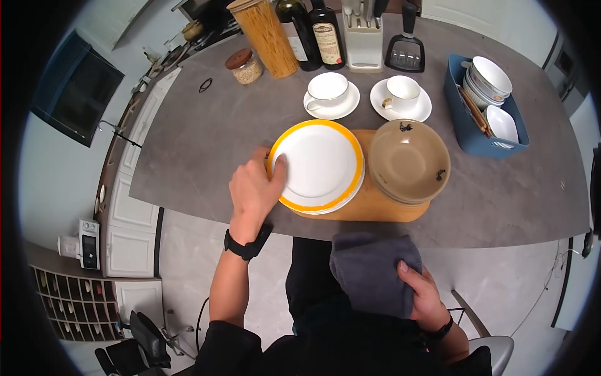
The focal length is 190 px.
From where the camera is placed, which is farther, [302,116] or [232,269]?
[302,116]

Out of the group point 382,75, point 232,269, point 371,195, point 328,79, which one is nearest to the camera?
point 232,269

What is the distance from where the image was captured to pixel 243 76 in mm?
490

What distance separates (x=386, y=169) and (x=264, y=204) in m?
0.21

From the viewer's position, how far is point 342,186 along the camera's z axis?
0.33 meters

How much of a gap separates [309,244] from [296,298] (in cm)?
18.6

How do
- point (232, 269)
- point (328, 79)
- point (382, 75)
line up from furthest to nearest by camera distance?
point (382, 75)
point (328, 79)
point (232, 269)

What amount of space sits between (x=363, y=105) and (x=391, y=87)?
9.0cm

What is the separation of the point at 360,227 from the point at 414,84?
0.32 m

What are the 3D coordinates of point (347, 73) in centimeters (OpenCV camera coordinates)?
(9.3, -31.8, 44.9)

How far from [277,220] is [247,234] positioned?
94 millimetres

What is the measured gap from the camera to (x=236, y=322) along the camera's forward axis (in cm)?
30.0

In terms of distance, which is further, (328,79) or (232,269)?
(328,79)

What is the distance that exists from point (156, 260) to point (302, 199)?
2.11 m

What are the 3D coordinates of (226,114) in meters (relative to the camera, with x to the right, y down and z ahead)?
(-0.275, -0.242, 0.533)

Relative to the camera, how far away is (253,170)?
309mm

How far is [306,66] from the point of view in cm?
46.8

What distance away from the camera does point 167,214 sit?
5.444 feet

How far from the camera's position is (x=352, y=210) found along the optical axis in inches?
13.41

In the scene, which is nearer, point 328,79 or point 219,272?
point 219,272

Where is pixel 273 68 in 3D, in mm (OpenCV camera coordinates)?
(-119, -363, 481)

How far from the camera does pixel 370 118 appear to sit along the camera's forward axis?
1.335ft

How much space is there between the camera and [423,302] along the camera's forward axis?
0.694 ft
